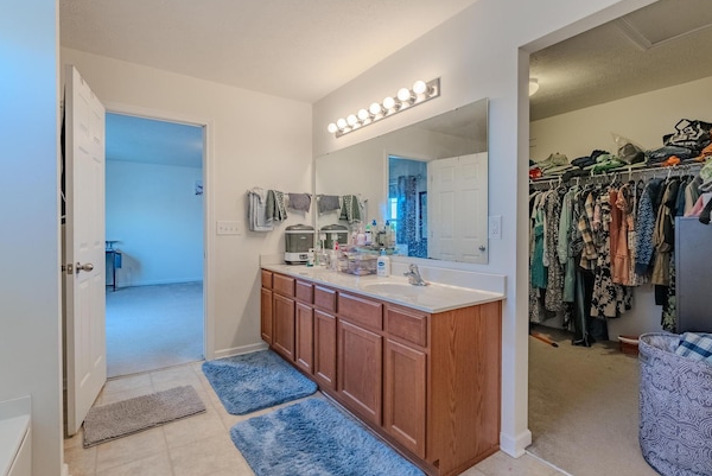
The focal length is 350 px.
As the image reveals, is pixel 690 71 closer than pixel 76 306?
No

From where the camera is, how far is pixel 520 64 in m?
1.75

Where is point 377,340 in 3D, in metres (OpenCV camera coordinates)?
(0.11, 0.53, 1.81)

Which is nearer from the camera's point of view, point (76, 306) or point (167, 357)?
point (76, 306)

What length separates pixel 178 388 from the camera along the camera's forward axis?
8.14ft

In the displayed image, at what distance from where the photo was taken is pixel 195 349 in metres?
3.28

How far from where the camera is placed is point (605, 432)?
1.93 metres

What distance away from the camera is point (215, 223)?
303cm

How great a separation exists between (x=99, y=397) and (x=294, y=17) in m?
2.76

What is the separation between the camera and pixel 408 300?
1.66 m

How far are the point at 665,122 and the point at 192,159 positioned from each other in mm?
6618

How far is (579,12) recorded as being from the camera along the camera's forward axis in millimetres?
1515

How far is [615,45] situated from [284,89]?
2.54 metres

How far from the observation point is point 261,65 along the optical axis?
2.71m

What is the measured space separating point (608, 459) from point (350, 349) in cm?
136

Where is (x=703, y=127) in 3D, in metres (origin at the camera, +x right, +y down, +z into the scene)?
(2.68, -0.85, 2.70)

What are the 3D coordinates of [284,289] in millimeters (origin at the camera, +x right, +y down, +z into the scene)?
(-576, 409, 2819)

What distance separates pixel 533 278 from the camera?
3534 mm

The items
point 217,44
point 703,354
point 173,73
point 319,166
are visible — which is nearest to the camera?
point 703,354

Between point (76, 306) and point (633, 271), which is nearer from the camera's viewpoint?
point (76, 306)

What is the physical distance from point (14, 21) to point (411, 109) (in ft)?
6.59

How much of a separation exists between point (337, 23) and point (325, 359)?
2.10 metres

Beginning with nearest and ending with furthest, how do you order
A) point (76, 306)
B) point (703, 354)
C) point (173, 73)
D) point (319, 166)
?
point (703, 354), point (76, 306), point (173, 73), point (319, 166)
